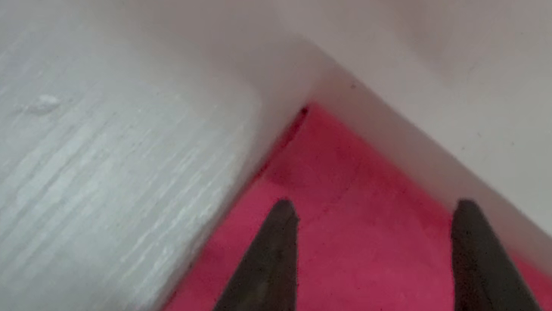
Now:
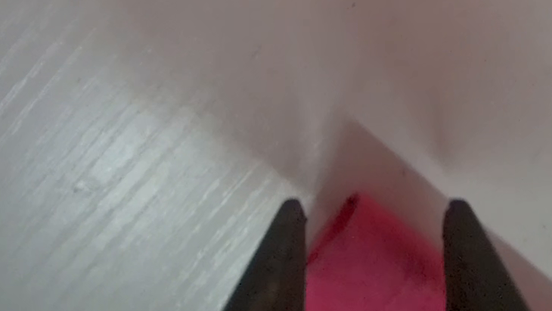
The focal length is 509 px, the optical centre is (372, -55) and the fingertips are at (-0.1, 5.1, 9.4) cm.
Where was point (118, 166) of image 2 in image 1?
[80, 83]
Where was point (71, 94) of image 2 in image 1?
[32, 13]
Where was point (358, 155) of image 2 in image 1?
[311, 70]
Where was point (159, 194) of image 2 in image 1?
[120, 110]
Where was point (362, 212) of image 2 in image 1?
[314, 120]
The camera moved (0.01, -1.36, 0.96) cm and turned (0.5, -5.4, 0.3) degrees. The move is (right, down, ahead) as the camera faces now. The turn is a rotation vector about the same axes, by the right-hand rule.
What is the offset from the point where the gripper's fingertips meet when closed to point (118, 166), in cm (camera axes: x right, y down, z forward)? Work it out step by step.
Match in image 1: (80, 83)
Lens distortion: small
Without the rotation = (80, 83) rotated by (-0.5, 5.4, -0.3) degrees = (141, 82)
Disparity in y = 82 - 166 = -84 px
Pixels from centre = 82 - (-55) = 137 px
Depth = (focal length * move down - pixels from centre * move ahead) / disparity = (509 * (-1.36) - 137 * 0.96) / (-84) = (-692.24 - 131.52) / (-84) = -823.76 / (-84) = 9.8 cm
Right of the camera ~ -4.9 cm
Down from the camera ~ 4.0 cm
From the fingertips = (right, down, depth) - fingertips = (-4.9, 4.0, 9.8) - (-0.1, 5.1, 9.4) = (-4.8, -1.1, 0.4) cm
Between the fingers? maybe
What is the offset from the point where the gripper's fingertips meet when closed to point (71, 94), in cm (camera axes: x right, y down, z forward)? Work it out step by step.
Match in image 1: (32, 13)
Lens distortion: small
Without the rotation = (32, 13) rotated by (-0.5, 5.4, -0.3) degrees = (97, 15)
Disparity in y = 15 - 94 = -79 px
Pixels from centre = 15 - (-55) = 70 px
Depth = (focal length * move down - pixels from centre * move ahead) / disparity = (509 * (-1.36) - 70 * 0.96) / (-79) = (-692.24 - 67.2) / (-79) = -759.44 / (-79) = 9.6 cm
Right of the camera ~ -5.7 cm
Down from the camera ~ 2.6 cm
From the fingertips = (right, down, depth) - fingertips = (-5.7, 2.6, 9.6) - (-0.1, 5.1, 9.4) = (-5.6, -2.5, 0.2) cm
Between the fingers? no
